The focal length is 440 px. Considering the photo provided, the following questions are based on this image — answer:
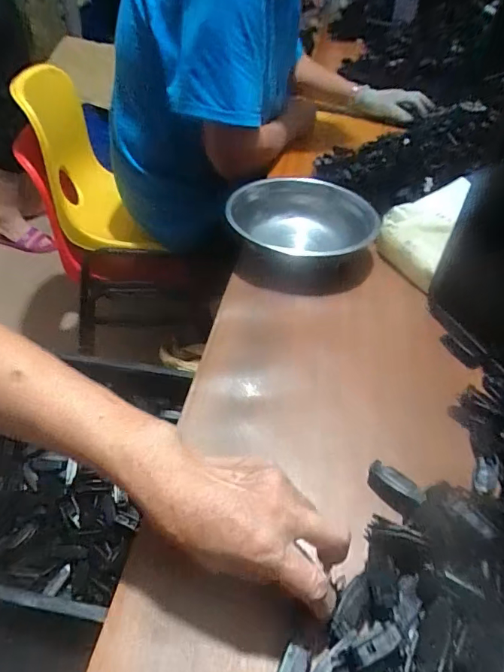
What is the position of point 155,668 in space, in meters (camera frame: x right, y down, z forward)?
(-0.061, 0.209, 0.277)

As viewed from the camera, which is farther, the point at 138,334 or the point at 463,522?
the point at 138,334

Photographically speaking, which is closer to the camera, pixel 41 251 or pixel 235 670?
pixel 235 670

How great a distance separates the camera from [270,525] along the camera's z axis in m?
0.264

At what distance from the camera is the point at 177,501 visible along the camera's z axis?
272mm

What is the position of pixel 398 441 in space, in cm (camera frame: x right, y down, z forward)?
(13.8, 10.0, 41.6)

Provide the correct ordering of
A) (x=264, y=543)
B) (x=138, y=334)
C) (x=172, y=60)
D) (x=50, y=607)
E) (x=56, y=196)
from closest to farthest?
1. (x=264, y=543)
2. (x=50, y=607)
3. (x=172, y=60)
4. (x=56, y=196)
5. (x=138, y=334)

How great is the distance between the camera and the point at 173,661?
0.919 feet

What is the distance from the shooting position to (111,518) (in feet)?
2.286

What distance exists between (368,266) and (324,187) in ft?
0.560

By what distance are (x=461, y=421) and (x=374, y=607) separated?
0.675ft

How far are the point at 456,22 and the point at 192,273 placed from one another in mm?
1269

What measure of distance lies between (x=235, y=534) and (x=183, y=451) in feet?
0.210

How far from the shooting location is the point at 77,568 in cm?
65.4

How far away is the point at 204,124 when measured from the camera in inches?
29.22

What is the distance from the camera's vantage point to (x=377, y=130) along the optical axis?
1172 millimetres

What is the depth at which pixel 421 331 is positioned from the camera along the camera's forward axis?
1.748ft

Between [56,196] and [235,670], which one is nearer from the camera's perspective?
[235,670]

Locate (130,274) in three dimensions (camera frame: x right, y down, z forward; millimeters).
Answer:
(-278, -140, 1010)

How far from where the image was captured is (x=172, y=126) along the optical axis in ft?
2.611

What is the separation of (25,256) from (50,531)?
1.321 m

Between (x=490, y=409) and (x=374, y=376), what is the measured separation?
0.112 metres

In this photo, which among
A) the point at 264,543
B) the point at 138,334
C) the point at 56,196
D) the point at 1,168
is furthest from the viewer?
the point at 1,168
